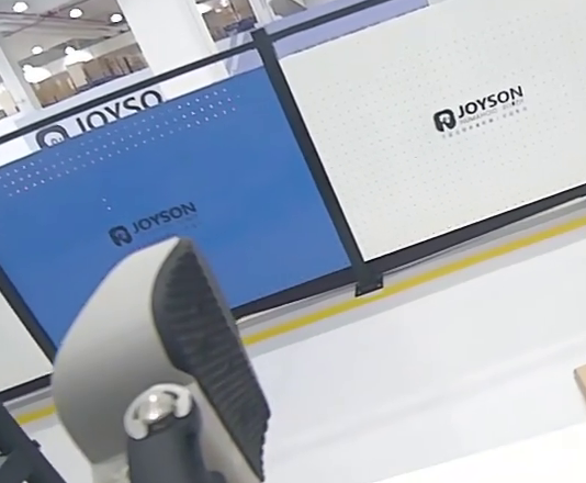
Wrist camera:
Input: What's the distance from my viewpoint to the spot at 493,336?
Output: approximately 1636 mm
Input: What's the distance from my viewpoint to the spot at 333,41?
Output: approximately 2127 mm
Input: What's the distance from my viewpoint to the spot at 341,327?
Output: approximately 2197 mm
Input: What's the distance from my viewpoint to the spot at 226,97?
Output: approximately 2261 mm
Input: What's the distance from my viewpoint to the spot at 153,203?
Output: approximately 2451 mm
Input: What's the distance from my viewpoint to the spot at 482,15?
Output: approximately 1990 mm
